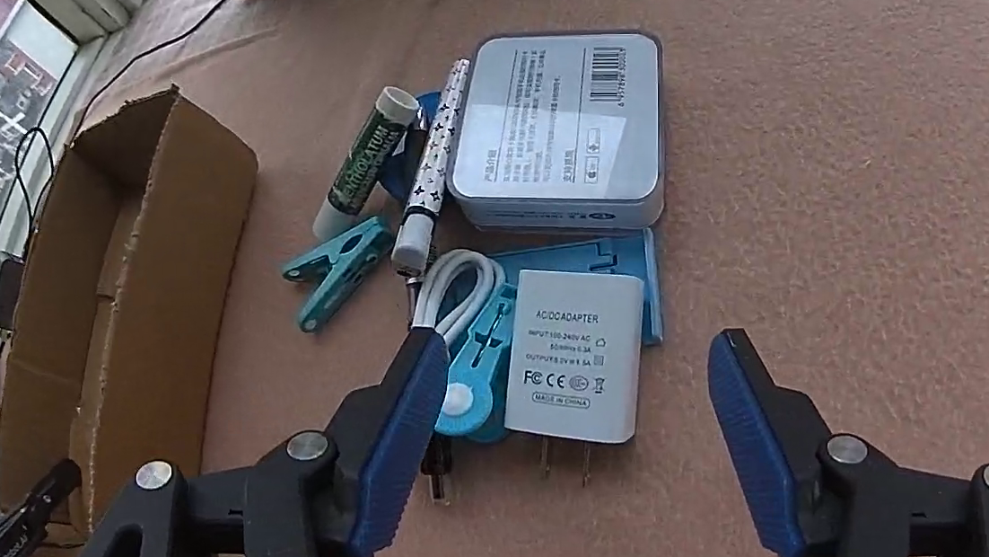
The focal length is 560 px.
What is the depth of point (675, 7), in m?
0.226
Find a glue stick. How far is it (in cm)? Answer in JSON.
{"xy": [395, 109], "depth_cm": 19.4}
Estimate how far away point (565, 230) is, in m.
0.183
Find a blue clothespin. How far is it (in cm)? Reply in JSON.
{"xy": [340, 262], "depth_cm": 20.2}
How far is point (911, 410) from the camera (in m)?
0.134
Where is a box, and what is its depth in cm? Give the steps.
Location: (560, 133)
Opposite edges: (459, 131), (661, 131)
Size in pixels = 661 - 459 = 202 px
Real size ≈ 6.7 cm
Distance from the camera = focal length * real size / size in pixels = 560 * 6.7 / 202 = 18.6 cm
